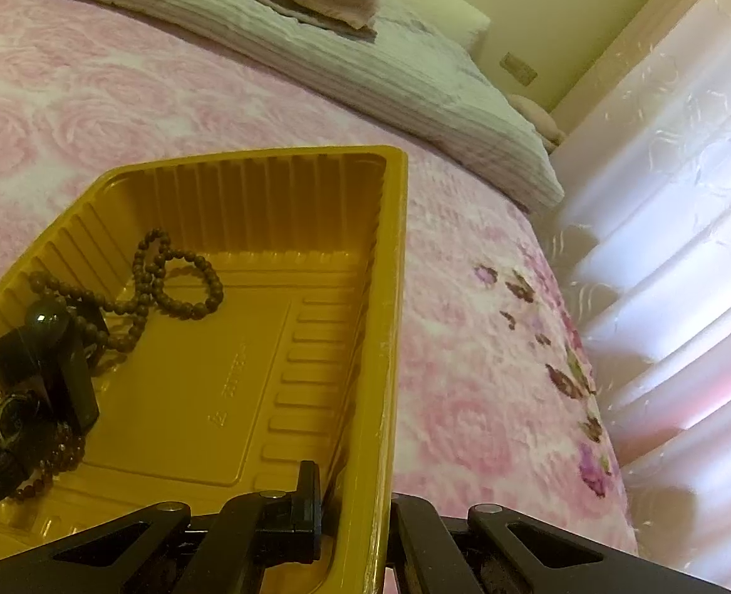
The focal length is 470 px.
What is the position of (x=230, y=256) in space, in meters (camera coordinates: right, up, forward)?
(-0.090, 0.029, 0.307)

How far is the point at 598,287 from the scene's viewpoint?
4.356ft

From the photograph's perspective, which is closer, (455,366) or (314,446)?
(314,446)

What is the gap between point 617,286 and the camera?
1.261 metres

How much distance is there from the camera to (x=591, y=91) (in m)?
1.699

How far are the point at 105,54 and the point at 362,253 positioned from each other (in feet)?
1.537

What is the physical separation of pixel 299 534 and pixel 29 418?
168 millimetres

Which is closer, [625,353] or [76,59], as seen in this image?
[76,59]

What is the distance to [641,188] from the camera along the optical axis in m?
1.292

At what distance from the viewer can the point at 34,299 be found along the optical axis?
0.208 metres

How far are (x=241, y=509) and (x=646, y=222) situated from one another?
1480 mm

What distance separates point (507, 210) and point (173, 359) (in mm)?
713

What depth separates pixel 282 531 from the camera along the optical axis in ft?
0.277

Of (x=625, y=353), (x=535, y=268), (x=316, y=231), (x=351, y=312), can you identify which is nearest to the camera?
(x=351, y=312)

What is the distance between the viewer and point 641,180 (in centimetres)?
130.5

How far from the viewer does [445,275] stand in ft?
1.706

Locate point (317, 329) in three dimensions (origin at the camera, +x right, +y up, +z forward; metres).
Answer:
(-0.025, -0.017, 0.248)
